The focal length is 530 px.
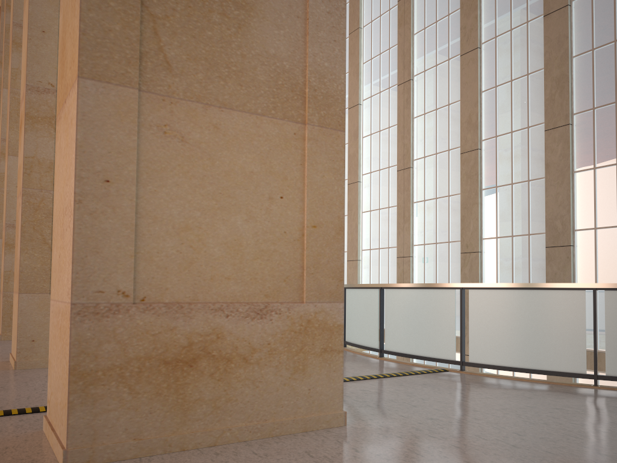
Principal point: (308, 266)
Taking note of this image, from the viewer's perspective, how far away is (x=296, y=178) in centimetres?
612

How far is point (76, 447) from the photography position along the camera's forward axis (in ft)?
15.6

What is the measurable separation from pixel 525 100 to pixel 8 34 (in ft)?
67.0

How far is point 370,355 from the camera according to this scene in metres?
13.0

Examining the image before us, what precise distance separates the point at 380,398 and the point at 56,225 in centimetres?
498

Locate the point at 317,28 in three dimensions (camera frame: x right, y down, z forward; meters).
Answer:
(0.10, -2.82, 6.30)

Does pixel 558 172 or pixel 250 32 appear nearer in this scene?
pixel 250 32

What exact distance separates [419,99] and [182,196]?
17.4m

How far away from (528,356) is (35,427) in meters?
8.00

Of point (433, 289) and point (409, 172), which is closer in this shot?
point (433, 289)

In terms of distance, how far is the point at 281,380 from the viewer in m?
5.90

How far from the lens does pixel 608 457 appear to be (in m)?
5.18

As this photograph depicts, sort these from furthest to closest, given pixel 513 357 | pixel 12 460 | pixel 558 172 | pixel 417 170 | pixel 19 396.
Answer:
pixel 417 170, pixel 558 172, pixel 513 357, pixel 19 396, pixel 12 460

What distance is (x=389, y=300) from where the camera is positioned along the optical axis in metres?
12.4

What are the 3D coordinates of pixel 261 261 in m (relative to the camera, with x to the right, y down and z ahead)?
(-0.52, -0.05, 5.84)

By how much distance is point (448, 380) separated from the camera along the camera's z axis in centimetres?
964

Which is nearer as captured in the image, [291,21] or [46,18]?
[291,21]

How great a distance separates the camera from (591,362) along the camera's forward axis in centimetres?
1459

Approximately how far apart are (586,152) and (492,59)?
4.98 metres

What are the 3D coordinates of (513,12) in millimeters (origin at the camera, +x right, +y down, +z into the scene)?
(6632, -8191, 17236)

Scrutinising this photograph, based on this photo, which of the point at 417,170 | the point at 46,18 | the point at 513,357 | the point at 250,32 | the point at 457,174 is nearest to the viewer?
the point at 250,32

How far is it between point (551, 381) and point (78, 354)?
26.2ft

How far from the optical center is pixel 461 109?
18.8 meters
